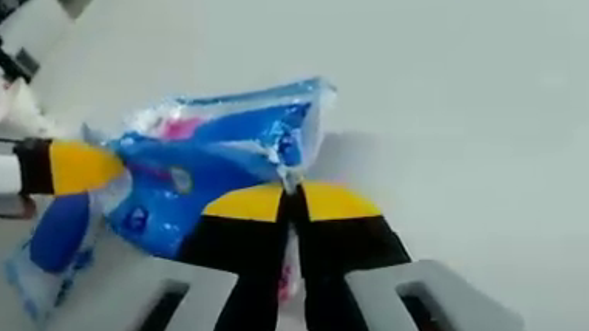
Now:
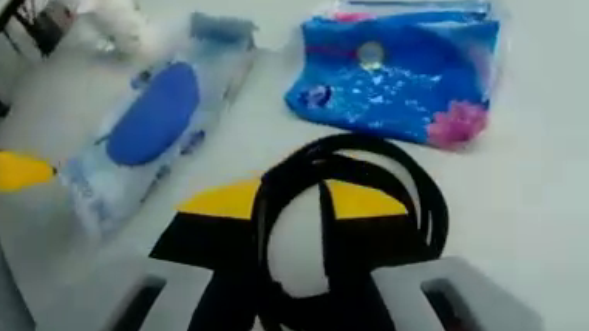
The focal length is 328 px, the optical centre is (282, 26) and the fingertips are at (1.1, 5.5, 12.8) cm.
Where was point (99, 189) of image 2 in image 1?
[28, 291]
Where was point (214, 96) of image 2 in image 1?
[93, 217]
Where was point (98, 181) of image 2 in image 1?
[26, 284]
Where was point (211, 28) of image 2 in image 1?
[95, 138]
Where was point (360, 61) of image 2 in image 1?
[175, 183]
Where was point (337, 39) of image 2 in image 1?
[150, 160]
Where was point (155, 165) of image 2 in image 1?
[61, 277]
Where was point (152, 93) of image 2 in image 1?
[55, 208]
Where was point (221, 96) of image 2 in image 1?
[97, 219]
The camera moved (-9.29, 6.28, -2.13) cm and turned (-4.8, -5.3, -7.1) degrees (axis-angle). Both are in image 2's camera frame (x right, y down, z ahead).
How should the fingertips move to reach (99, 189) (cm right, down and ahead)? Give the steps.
Same point in image 1: (28, 291)
Lens distortion: too large to triangulate
Estimated depth ≈ 21.1 cm
Right of the camera ≈ -14.8 cm
Down from the camera ≈ 13.2 cm
From the fingertips = (right, down, depth) - fingertips = (-14.8, 13.2, 21.1) - (1.1, 5.5, 12.8) = (-15.9, 7.7, 8.3) cm
Is that point where the fingertips would close? no
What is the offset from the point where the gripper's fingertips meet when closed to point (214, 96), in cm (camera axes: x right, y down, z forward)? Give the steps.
Same point in image 1: (93, 217)
Lens distortion: too large to triangulate
Estimated depth ≈ 23.9 cm
Right of the camera ≈ -5.2 cm
Down from the camera ≈ 5.3 cm
From the fingertips = (right, down, depth) - fingertips = (-5.2, 5.3, 23.9) - (1.1, 5.5, 12.8) = (-6.3, -0.2, 11.1) cm
Is that point where the fingertips would close? no
